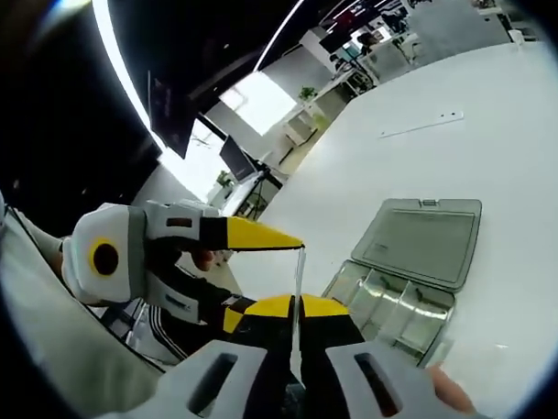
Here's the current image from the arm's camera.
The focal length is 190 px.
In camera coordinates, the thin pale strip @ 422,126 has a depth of 0.3 metres.
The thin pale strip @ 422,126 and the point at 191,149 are 4.4 metres apart.
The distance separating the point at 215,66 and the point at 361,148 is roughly 4.0 metres.
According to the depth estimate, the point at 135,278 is 0.1 metres from the camera.
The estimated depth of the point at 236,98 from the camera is 4.2 metres.
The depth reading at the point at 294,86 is 4.6 metres.
